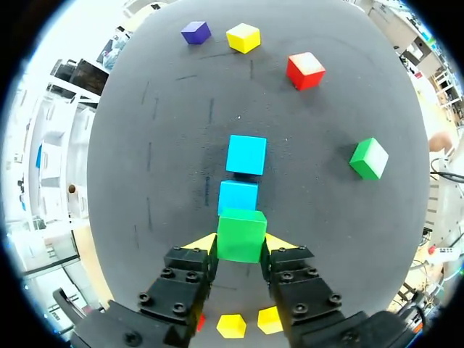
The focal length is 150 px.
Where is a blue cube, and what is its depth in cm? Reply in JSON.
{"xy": [247, 150], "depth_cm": 12.1}
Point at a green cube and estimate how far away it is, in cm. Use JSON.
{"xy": [241, 228], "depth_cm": 9.0}
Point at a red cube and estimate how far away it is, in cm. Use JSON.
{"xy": [305, 70], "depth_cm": 11.1}
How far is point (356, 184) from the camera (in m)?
0.131
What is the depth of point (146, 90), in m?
0.175
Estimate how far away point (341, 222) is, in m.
0.133
